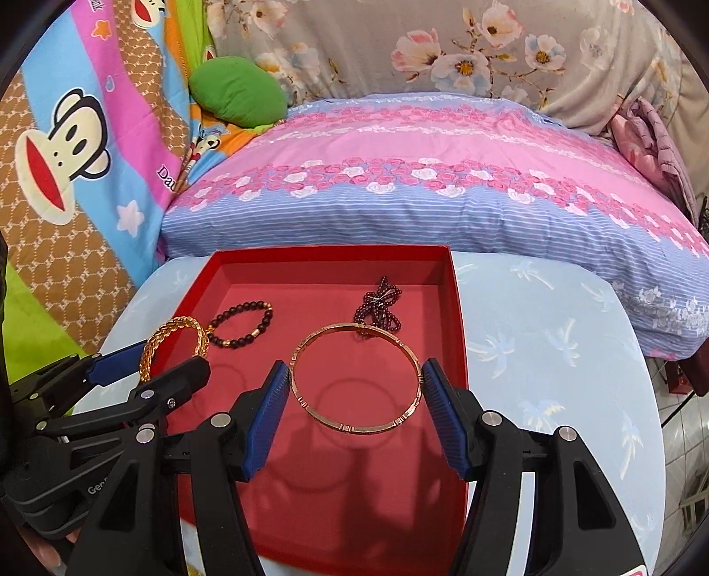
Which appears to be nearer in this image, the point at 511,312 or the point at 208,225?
the point at 511,312

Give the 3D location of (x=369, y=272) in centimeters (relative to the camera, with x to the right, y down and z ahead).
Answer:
(1.3, -2.4, 25.9)

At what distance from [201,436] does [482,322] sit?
224 mm

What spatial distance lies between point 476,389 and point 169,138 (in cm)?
67.6

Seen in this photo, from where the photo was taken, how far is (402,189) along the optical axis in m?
0.33

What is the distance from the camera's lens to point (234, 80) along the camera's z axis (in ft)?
1.82

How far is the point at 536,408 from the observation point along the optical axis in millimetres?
163

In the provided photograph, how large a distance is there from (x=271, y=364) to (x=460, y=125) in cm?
67.2

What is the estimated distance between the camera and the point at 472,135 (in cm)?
49.0

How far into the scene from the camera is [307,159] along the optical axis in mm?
447

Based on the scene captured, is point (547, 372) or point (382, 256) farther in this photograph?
point (382, 256)

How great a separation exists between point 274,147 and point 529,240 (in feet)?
1.77

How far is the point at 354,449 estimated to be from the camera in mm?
168

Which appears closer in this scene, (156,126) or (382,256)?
(382,256)

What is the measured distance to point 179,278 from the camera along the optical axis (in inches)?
12.98

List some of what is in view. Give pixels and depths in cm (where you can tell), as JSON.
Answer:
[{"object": "thin rose-gold bangle", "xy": [354, 328]}, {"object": "pale blue round table", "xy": [554, 354], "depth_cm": 18.9}, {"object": "red box", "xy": [454, 310]}]

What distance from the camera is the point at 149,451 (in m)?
0.05

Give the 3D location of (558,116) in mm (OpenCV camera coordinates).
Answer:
(751, -675, 638)
